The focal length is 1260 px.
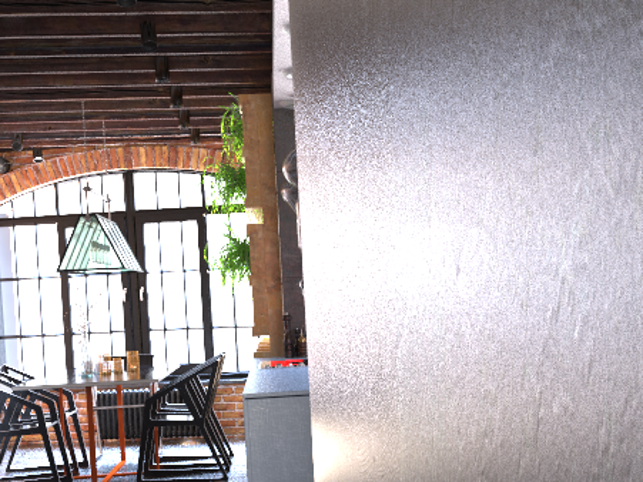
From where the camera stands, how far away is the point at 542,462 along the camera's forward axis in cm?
36

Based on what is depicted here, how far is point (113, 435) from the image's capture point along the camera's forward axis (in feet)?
37.3

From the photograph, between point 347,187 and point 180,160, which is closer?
point 347,187

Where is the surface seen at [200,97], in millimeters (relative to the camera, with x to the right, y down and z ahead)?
(-855, -1019, 9367)

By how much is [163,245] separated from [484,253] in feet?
159

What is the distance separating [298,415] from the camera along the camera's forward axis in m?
5.15

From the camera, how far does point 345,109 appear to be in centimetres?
116

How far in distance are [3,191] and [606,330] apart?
471 inches

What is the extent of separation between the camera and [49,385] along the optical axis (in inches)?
325

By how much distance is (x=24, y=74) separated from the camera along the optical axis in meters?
8.29

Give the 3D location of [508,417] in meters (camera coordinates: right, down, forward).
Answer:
(0.06, 0.06, 0.41)

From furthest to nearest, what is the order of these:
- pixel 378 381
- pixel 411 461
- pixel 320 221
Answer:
pixel 320 221
pixel 378 381
pixel 411 461

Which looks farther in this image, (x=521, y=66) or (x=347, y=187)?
(x=347, y=187)

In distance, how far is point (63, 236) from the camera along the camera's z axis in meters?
11.8

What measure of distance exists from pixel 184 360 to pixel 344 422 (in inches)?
1864

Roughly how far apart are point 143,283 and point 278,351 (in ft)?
11.9

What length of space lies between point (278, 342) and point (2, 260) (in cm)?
499

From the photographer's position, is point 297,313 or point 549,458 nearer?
point 549,458

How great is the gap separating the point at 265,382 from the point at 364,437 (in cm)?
464

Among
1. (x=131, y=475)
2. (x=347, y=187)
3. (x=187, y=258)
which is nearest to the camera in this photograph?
(x=347, y=187)

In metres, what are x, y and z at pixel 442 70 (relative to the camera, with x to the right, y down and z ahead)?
(0.05, -0.07, 0.53)

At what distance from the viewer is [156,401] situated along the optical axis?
29.7 feet

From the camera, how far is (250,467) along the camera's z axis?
5.14 meters
